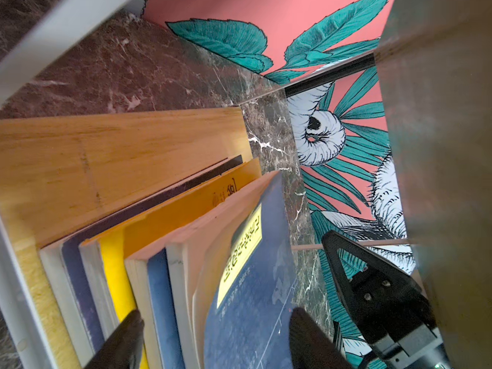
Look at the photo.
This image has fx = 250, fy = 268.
Q1. Tapping the book at (105, 250) on its left edge sends it which way, toward the centre or away from the centre of the image?
A: away from the centre
B: toward the centre
A1. B: toward the centre

Q2. From the camera's view, which side of the book at (105, 250) should you push, right or left, to slide it away from the yellow label at (250, 238)?
A: left
B: right
A2. B: right

Q3. Moving straight at a fixed speed, which of the book at (105, 250) or the yellow label at (250, 238) would take the camera more seconds to touch?
A: the book
B: the yellow label
A3. B: the yellow label

Q4. If a lamp at the camera lit two equally pale objects, which would get more light, the book at (105, 250) or the yellow label at (250, 238)?
A: the book
B: the yellow label
A4. A: the book

